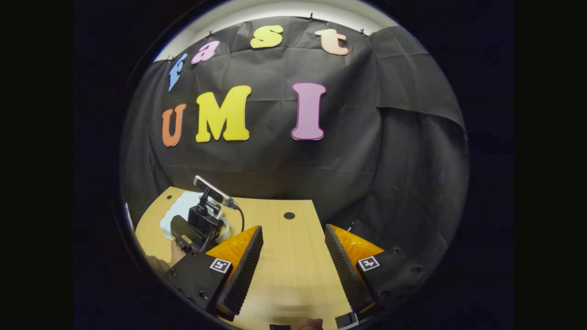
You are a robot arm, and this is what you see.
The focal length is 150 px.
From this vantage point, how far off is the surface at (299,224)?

0.678 metres

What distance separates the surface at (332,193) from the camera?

0.866 metres

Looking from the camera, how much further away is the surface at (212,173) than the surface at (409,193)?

0.173 metres

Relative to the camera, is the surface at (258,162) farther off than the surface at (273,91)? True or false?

true

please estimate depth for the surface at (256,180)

0.799 metres

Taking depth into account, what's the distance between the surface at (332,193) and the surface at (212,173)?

0.718 metres

